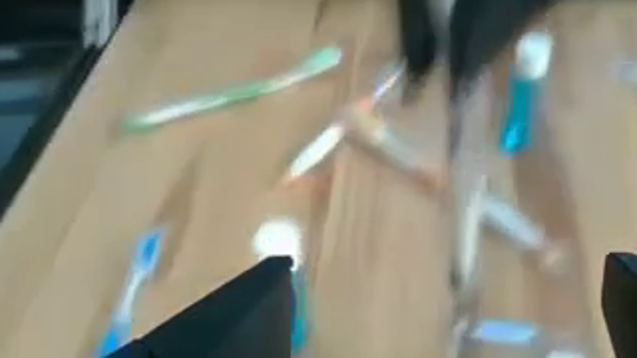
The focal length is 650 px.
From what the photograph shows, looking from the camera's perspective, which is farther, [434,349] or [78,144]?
[78,144]

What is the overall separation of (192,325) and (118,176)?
439 millimetres

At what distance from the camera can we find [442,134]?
0.498 meters

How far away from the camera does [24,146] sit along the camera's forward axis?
53.0 cm

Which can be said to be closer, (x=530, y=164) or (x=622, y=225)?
(x=622, y=225)

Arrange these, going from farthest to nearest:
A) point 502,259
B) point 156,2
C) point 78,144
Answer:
point 156,2 > point 78,144 > point 502,259

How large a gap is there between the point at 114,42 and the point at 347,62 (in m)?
0.219

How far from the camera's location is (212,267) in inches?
17.13

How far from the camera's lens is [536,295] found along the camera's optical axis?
0.394 m

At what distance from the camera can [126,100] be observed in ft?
1.832

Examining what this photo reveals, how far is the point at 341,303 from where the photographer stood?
1.336ft

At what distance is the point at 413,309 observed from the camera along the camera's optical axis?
0.398 metres

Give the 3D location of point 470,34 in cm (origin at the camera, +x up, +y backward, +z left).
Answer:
(3.2, -14.0, -3.4)

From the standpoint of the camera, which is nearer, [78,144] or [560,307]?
[560,307]

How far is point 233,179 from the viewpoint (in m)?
0.486

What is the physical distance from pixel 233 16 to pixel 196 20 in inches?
1.40

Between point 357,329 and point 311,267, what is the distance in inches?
2.17

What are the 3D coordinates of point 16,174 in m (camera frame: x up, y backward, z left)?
(0.004, -0.510, 0.223)

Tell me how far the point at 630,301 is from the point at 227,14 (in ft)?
1.914

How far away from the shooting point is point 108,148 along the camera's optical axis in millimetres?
521

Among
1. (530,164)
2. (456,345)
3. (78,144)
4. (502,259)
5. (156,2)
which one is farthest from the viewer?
(156,2)

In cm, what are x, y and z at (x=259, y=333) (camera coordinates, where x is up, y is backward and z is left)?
(-2.1, -8.7, 0.7)

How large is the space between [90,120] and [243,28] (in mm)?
163
